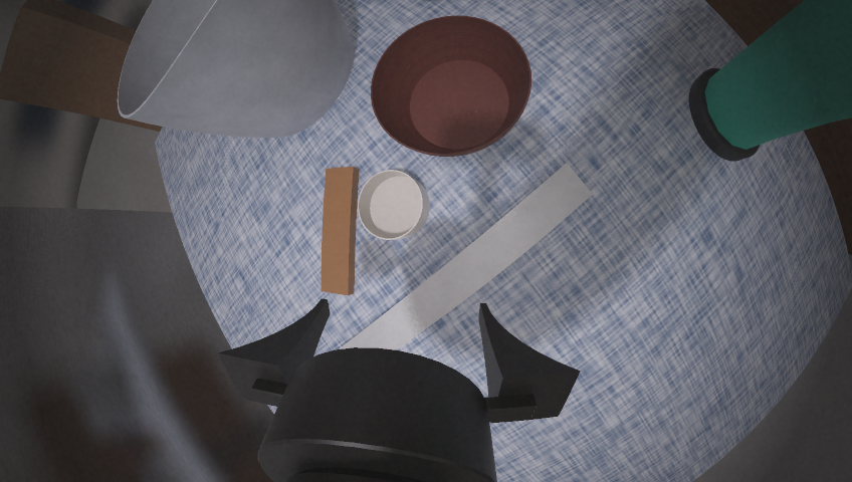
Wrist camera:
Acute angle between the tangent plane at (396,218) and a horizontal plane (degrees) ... 0
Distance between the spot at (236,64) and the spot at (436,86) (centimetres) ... 16.9
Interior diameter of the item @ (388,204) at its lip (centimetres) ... 5.4
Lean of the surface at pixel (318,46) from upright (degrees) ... 9
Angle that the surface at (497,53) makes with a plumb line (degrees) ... 22
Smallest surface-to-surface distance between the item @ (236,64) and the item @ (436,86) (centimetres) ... 4.7
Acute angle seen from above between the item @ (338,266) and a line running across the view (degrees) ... 87
